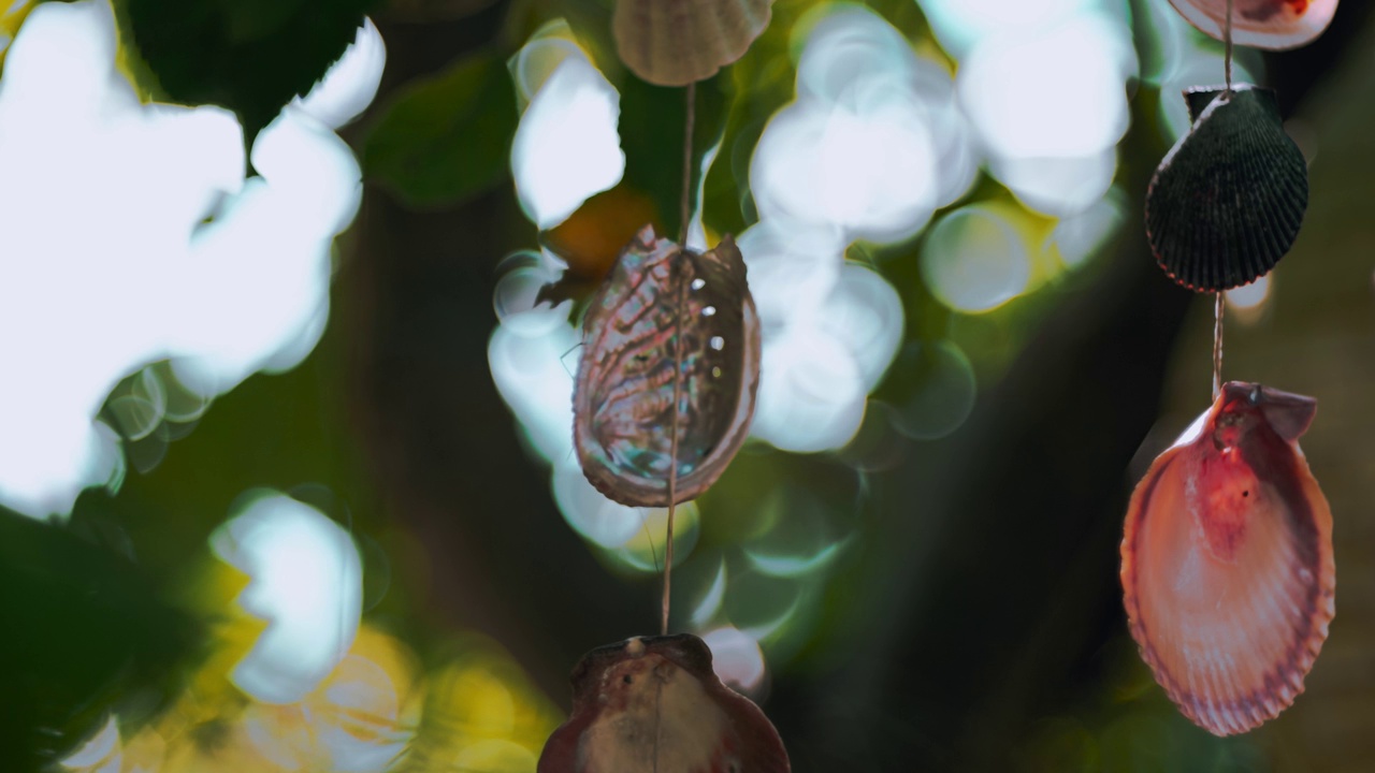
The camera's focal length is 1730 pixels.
What is the Euclidean distance between the dark green scallop shell near column 1228, row 191 and the seashell near column 1232, row 560?
76 millimeters
The spot at pixel column 1203, row 233 and the abalone shell near column 651, row 366: distance?
118 millimeters
If I'm looking through this camera, how far away is the dark green scallop shell near column 1228, row 191?
354 millimeters
